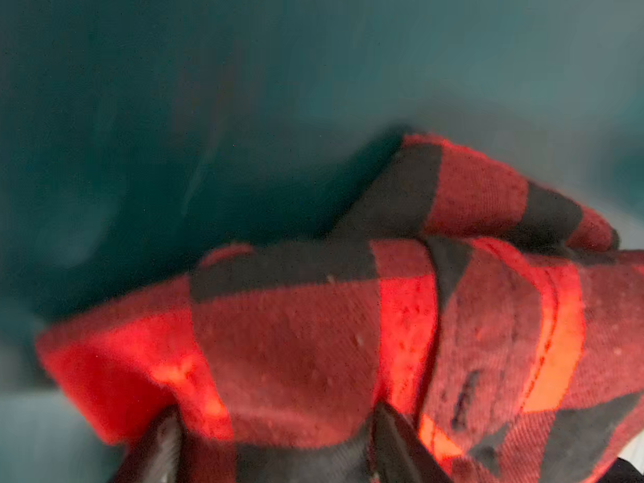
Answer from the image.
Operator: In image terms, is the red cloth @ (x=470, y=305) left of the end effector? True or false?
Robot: false
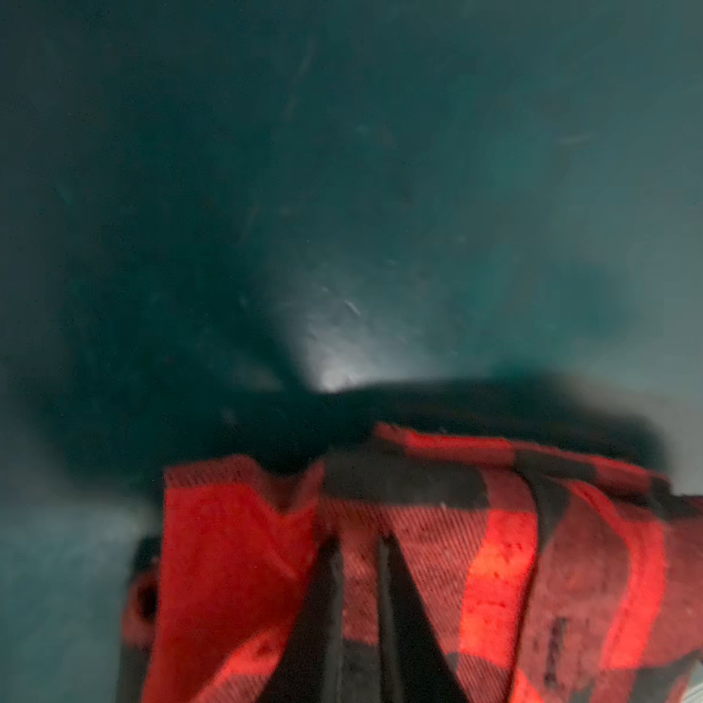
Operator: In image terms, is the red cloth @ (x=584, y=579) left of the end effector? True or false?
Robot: false
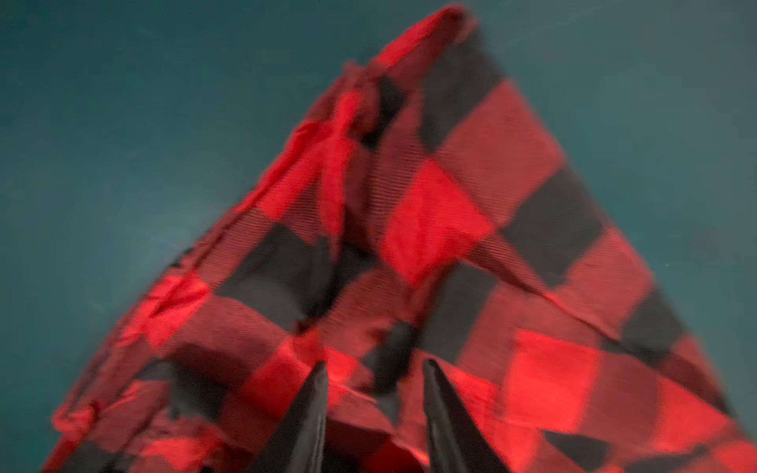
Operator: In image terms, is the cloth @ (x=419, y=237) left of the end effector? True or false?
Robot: false
